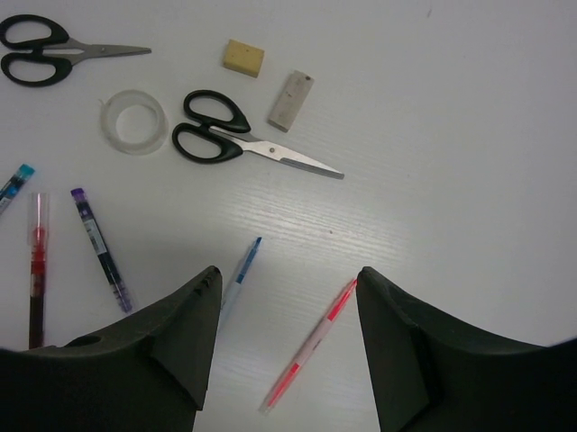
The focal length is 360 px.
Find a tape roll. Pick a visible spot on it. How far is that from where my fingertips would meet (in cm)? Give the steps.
Where the fingertips would meet: pixel (288, 274), depth ≈ 14.9 cm
Tape roll: pixel (124, 99), depth ≈ 29.0 cm
Forward = object depth − fingertip depth = 29.0 − 14.9 = 14.1 cm
Right of the fingertips ≈ -13.7 cm
Down from the fingertips ≈ -12.2 cm
Total distance = √(forward² + right² + down²) = √(14.1² + (-13.7)² + (-12.2)²) = 23.1 cm
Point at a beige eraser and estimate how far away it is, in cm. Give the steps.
Position in the image: (243, 58)
Edges: (225, 52), (260, 64)
Size in the image = √((260 − 225)² + (64 − 52)²) = 37 px
True size ≈ 3.2 cm
Depth = focal length × true size ÷ size in the image = 360 × 3.2 ÷ 37 = 31.1 cm
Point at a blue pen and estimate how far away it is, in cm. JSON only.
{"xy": [231, 294], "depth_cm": 31.0}
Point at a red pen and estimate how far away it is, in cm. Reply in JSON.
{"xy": [39, 200], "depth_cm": 28.7}
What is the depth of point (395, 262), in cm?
33.9
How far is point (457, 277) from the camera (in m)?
0.349
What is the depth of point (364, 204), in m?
0.337
